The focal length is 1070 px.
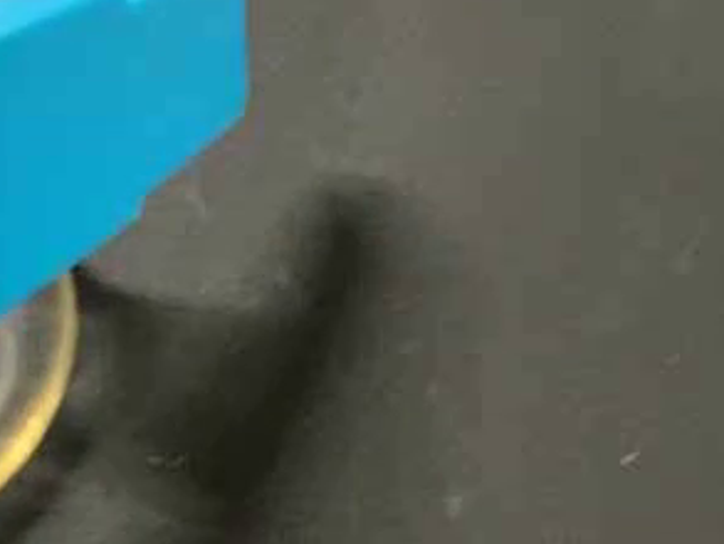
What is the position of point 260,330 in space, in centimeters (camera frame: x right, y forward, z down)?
(-1.9, 20.4, 1.1)

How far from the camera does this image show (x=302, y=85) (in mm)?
248

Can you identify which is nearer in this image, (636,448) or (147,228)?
(636,448)

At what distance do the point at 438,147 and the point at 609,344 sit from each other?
0.058 m

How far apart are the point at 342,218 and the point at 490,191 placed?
0.032m

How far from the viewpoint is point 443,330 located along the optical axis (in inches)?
8.13

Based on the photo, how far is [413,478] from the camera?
0.188 meters

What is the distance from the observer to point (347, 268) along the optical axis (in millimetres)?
214

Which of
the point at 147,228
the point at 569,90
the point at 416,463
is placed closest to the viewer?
the point at 416,463

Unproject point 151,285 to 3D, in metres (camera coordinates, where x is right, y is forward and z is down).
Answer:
(-0.041, 0.210, 0.003)

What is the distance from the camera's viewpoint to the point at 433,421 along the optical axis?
19.4 cm

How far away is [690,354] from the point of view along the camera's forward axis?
20.6 centimetres

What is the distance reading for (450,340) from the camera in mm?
205

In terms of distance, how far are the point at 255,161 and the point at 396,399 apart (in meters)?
0.065

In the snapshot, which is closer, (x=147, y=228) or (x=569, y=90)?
(x=147, y=228)

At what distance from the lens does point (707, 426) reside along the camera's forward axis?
197 millimetres

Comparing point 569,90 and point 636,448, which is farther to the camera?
point 569,90

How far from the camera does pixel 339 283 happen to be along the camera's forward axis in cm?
21.2

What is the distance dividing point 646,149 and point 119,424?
12.6 cm

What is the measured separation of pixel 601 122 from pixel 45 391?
133 millimetres

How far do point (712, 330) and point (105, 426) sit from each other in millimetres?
112

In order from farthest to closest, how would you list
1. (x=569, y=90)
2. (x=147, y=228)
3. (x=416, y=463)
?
(x=569, y=90) > (x=147, y=228) > (x=416, y=463)

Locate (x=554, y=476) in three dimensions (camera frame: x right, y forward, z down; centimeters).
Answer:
(3.2, 18.9, 3.3)
